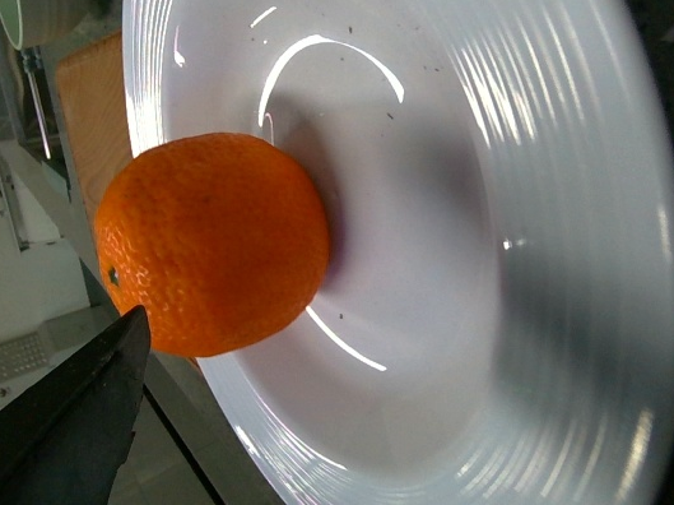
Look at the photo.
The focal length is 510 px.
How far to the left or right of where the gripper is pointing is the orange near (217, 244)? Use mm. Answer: From here, 32 millimeters to the left.
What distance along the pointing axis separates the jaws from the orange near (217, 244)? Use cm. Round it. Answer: 4 centimeters along the approach axis.
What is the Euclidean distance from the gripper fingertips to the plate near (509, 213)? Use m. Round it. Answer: I estimate 0.04 meters.
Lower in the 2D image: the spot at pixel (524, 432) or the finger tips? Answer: The spot at pixel (524, 432) is lower in the 2D image.
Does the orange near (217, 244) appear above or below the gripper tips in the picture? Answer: The orange near (217, 244) appears above the gripper tips in the picture.
